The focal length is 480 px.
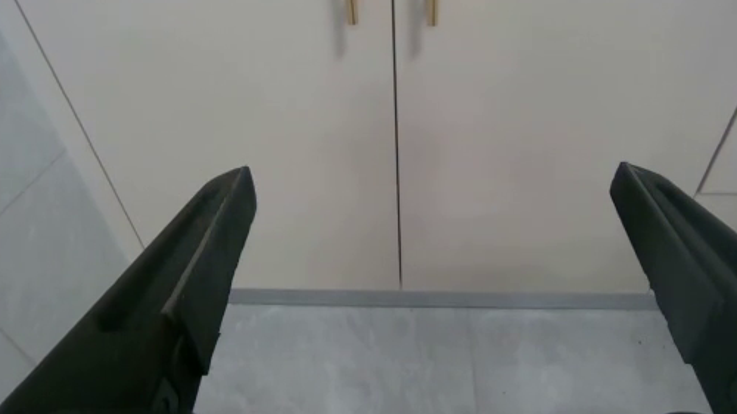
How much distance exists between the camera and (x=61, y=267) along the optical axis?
2.091 ft

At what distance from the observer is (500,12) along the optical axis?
1.546 feet

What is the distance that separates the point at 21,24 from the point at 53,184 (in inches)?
7.47

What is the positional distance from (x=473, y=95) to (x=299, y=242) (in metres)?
0.342

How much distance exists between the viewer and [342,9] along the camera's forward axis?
1.582 ft

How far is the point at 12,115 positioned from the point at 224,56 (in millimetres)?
248

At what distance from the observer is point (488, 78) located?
0.521 m

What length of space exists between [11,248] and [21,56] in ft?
0.704

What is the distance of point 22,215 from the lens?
0.578 meters

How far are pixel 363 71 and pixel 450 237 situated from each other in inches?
11.32

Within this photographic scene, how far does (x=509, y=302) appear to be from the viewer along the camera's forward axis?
856mm

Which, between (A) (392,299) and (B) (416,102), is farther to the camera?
(A) (392,299)

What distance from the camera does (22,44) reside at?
54.3cm

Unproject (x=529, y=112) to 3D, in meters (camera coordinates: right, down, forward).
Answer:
(0.186, -0.109, 0.546)

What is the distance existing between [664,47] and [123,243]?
0.761m

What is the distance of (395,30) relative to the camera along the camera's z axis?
49.3 cm

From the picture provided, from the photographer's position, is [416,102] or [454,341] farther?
[454,341]

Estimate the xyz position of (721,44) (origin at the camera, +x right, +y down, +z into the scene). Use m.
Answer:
(0.366, -0.169, 0.472)

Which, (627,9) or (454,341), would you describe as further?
(454,341)

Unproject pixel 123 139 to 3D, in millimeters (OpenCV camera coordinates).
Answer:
(-306, -85, 619)

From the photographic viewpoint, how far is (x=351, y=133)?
584mm
